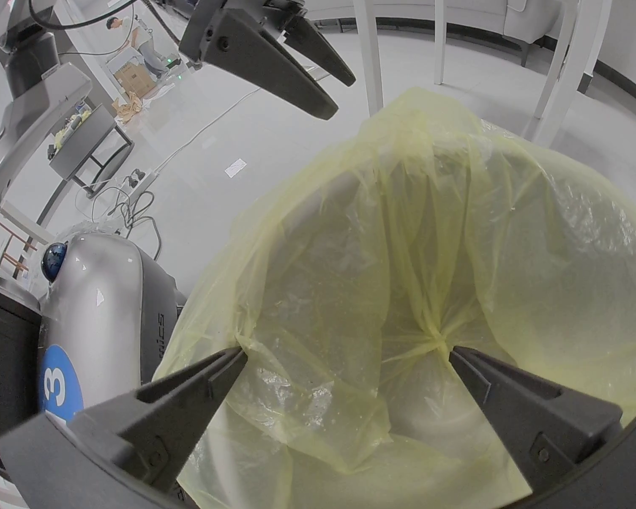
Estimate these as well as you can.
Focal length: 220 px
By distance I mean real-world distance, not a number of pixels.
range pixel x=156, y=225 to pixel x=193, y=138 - 0.437 m
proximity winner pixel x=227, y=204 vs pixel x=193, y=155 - pixel x=227, y=204
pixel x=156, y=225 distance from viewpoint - 0.578 m
